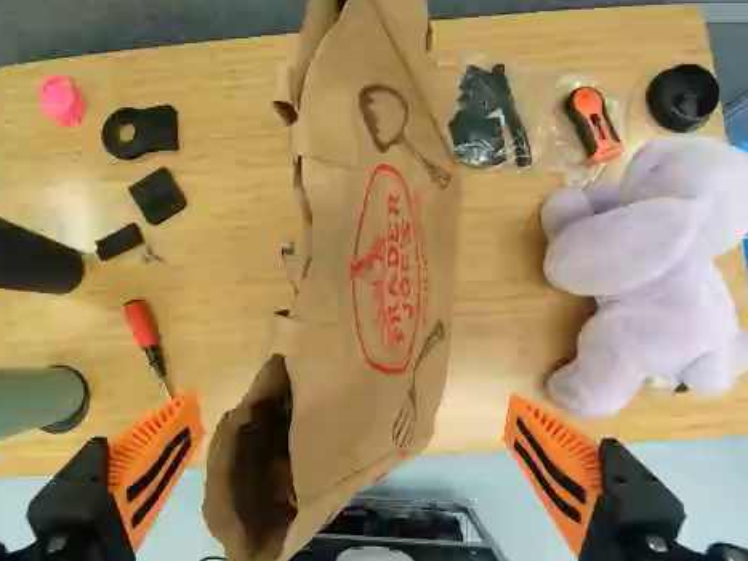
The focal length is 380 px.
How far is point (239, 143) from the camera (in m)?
0.54
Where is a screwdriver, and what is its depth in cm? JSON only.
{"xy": [149, 342], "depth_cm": 51.0}
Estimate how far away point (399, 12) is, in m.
0.23
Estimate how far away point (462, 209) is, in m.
0.52
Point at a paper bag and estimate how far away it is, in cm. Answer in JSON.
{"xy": [362, 290], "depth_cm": 28.9}
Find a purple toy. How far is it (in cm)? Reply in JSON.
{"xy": [667, 265], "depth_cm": 35.6}
